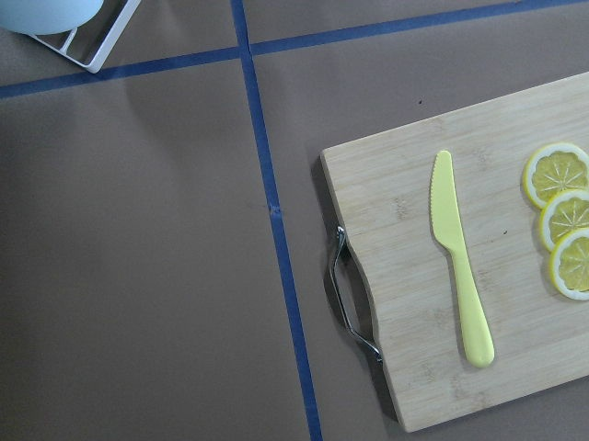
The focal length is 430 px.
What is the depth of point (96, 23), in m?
0.348
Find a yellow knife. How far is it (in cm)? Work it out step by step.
Pixel: (461, 257)
Opposite edges: (434, 161), (480, 367)
Apparent size = sqrt((480 - 434)**2 + (367 - 161)**2) = 211 px
Real size ~ 17.0 cm
Depth = focal length * real size / apparent size = 430 * 17.0 / 211 = 34.6 cm
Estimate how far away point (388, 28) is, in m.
0.361
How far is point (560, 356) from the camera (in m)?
0.351
